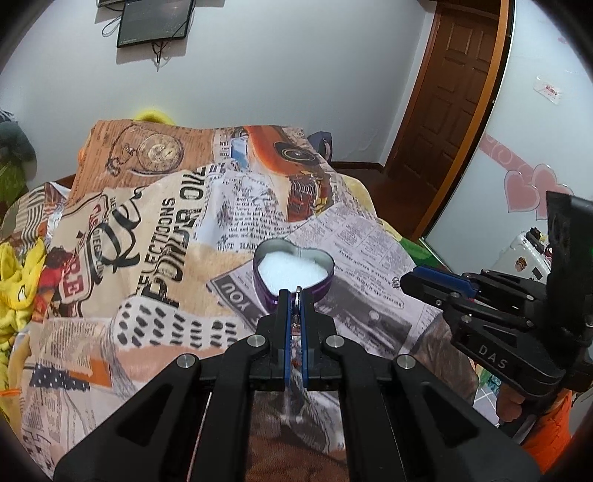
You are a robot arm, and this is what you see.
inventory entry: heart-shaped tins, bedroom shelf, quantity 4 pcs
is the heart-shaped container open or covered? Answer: open, with white stuff showing
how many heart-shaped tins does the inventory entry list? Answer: the entry lists 4 pcs.
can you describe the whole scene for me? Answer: a black gripper reaches over a surface covered with a newspaper-print cloth, where a purple heart-shaped container with something white inside is sitting. behind it are a pale wall with a dark panel mounted up high and a brown wooden door. pink heart decorations are on the wall at the right, and another black device with a hand near it is in front of that wall.
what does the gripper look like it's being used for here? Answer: gripping or moving a small container
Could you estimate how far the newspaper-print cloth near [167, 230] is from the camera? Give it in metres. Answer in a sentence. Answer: The depth is 0.298 m.
